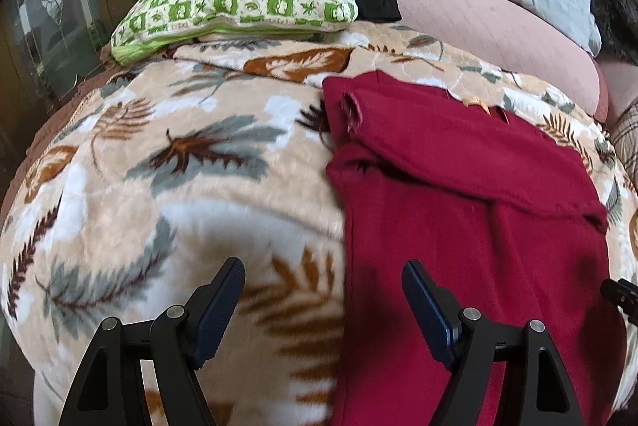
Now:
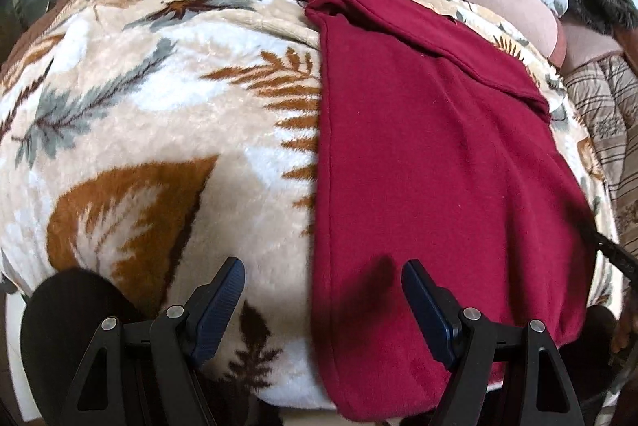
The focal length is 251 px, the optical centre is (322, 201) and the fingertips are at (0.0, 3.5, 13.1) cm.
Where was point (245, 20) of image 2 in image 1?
[251, 197]
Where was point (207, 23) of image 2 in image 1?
[206, 201]
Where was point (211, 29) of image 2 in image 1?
[212, 215]
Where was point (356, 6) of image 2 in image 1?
[391, 160]
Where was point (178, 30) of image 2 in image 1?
[177, 207]
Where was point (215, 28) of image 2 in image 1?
[216, 212]
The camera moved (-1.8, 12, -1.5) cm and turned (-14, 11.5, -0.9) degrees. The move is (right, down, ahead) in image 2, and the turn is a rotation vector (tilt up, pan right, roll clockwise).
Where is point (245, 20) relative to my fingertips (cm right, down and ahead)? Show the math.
Match in image 1: (251, 197)
Lens distortion: too large to triangulate
Estimated depth: about 18.1 cm
Right of the camera: about -7.2 cm
Down from the camera: about -16.8 cm
Offset = (right, down, depth) - fingertips = (-7.2, -16.8, 18.1) - (0.0, 3.5, 13.1) = (-7.2, -20.3, 5.0) cm
Between the fingers? no
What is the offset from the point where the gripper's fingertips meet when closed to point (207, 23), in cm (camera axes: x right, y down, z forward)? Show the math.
Match in image 1: (206, 201)
Lens distortion: too large to triangulate
Estimated depth: about 17.2 cm
Right of the camera: about -10.8 cm
Down from the camera: about -16.6 cm
Offset = (right, down, depth) - fingertips = (-10.8, -16.6, 17.2) - (0.0, 3.5, 13.1) = (-10.8, -20.1, 4.1) cm
Between the fingers? no
